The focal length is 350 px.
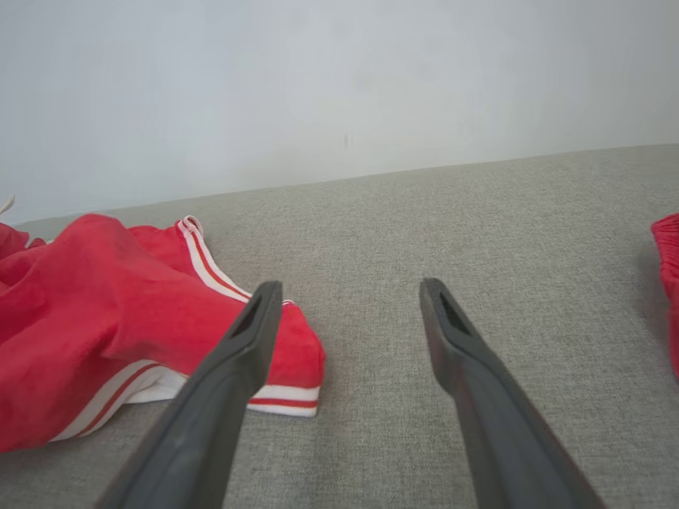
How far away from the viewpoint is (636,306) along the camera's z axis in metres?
0.177

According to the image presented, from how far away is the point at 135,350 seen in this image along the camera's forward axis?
0.548ft

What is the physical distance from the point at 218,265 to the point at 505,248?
0.215 meters

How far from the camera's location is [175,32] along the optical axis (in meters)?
0.494

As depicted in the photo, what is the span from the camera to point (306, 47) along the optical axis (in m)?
0.482

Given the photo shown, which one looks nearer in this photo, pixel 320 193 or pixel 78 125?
pixel 320 193

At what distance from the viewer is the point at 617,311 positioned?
177 mm

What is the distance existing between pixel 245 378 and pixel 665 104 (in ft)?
2.150

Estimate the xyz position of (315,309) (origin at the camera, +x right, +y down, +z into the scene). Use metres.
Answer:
(-0.015, 0.035, 0.221)

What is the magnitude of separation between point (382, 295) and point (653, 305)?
151 millimetres

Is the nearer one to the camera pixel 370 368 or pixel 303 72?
pixel 370 368

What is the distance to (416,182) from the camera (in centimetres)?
35.8

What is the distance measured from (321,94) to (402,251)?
35.9 cm

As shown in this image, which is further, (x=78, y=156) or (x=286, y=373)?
(x=78, y=156)

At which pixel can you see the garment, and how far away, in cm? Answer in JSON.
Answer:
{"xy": [52, 317], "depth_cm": 18.5}

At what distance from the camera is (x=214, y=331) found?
16.7 centimetres

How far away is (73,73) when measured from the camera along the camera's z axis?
1.795ft

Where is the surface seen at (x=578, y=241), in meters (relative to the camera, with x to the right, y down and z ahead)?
(0.164, -0.009, 0.227)
